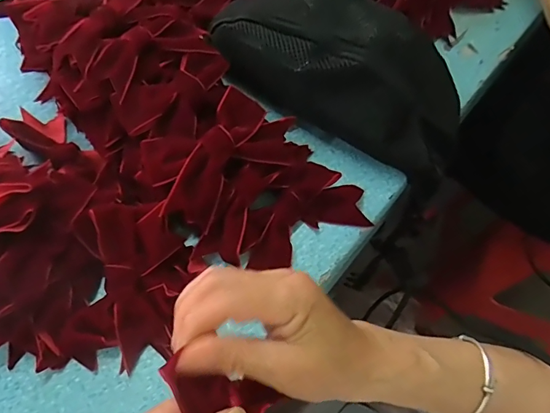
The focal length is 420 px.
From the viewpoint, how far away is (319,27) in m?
0.42

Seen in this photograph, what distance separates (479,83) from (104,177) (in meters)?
0.41

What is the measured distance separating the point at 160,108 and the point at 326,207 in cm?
16.8

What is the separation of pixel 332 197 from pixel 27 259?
0.25 meters

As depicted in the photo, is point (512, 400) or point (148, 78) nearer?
point (512, 400)

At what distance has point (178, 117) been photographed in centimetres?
35.1

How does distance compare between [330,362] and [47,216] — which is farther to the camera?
[47,216]

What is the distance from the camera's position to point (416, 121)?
1.280ft

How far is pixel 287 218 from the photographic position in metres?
0.37

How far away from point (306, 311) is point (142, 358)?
16.3cm

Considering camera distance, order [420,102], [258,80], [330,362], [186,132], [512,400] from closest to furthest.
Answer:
[330,362], [512,400], [186,132], [420,102], [258,80]

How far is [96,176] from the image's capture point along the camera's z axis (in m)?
0.38

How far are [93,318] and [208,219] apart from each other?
0.386 feet

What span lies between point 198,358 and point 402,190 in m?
0.28

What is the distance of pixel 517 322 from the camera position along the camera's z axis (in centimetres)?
84.4

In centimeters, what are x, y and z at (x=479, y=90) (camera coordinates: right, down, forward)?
(22.8, -13.0, 48.6)

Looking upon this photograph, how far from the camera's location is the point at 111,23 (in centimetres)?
38.4

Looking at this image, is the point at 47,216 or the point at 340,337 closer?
the point at 340,337

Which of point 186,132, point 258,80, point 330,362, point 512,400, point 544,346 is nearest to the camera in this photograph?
point 330,362

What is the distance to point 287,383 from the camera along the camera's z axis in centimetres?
21.7

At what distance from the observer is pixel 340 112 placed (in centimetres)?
40.4

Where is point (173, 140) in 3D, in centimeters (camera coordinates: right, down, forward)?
(-8.3, -5.4, 34.1)

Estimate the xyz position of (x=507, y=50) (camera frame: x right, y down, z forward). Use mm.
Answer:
(272, -182, 512)
